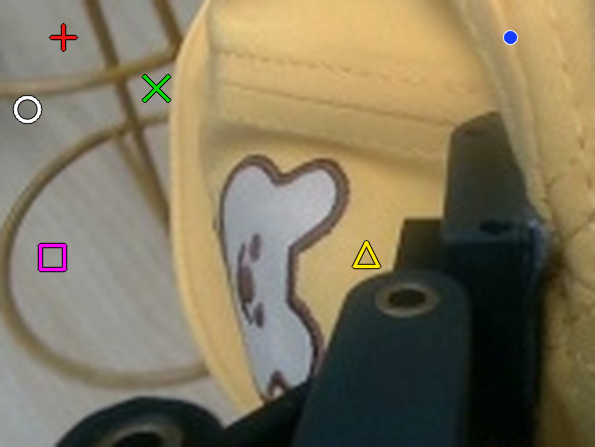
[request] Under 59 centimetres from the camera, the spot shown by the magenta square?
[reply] Yep
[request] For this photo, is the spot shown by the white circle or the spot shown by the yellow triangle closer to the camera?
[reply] The spot shown by the yellow triangle
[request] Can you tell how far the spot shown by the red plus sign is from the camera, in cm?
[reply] 50.9 centimetres
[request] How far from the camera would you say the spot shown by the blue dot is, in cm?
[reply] 8.2 centimetres
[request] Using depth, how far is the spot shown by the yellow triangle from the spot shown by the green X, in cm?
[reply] 36.8 centimetres
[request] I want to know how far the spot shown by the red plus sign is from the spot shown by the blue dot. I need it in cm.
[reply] 46.6 centimetres
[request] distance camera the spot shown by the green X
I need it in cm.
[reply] 47.8 centimetres
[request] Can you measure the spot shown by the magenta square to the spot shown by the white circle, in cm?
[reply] 10.5 centimetres
